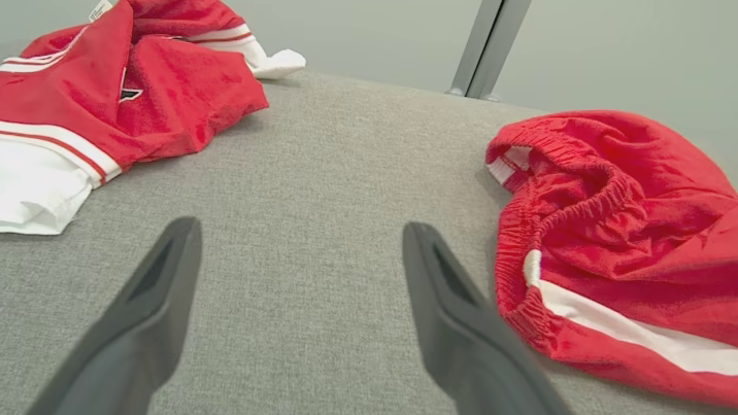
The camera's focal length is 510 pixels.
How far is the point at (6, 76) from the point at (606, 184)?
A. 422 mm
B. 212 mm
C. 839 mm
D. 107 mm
A.
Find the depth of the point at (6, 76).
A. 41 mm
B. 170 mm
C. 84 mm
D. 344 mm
D.
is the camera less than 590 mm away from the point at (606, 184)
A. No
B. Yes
B.
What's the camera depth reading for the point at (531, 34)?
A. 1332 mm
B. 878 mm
B.
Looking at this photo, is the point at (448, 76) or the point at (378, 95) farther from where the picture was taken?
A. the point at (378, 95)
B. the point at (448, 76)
B.
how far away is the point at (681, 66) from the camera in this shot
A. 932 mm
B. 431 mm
A.
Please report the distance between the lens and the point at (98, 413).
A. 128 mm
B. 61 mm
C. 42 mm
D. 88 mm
B.
